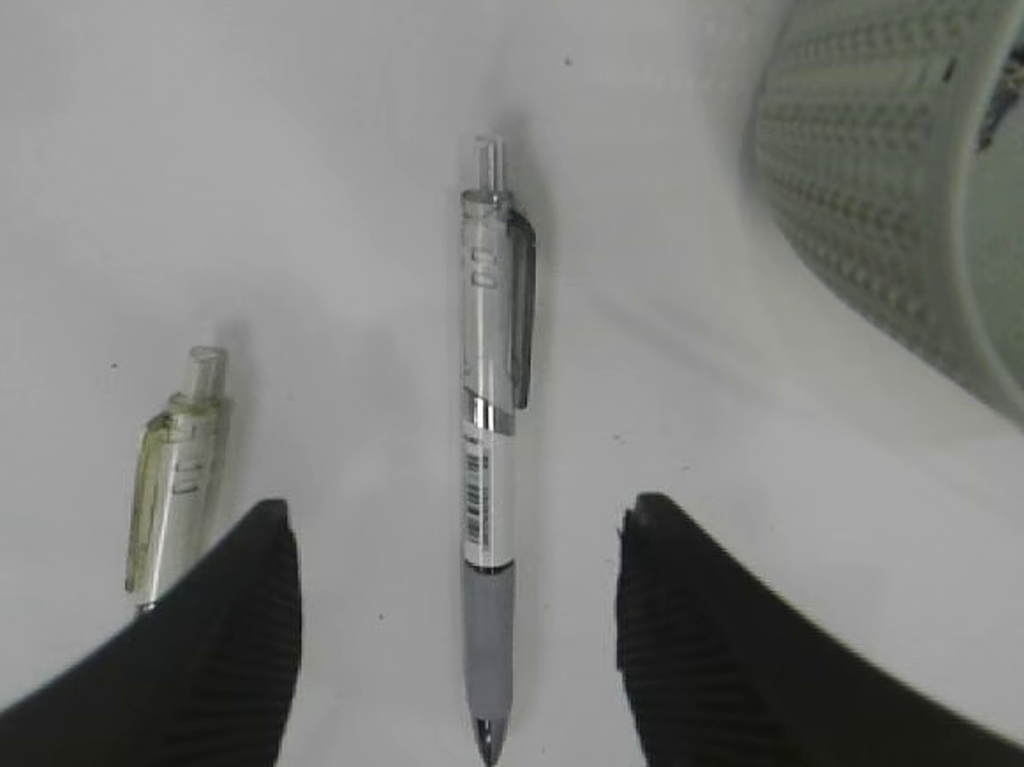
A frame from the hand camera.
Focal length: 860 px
Query: Please estimate how far the pale green woven basket located at x=883, y=163 lies from the olive-green pen located at x=175, y=482. Report lengths in millimetres. Just the number.
Result: 146
Query: distance from camera to the grey grip (millimetres)? Just the number.
Result: 200
Query: What width must the gripper clear to close on the grey grip (millimetres)? Just the number.
Result: 11
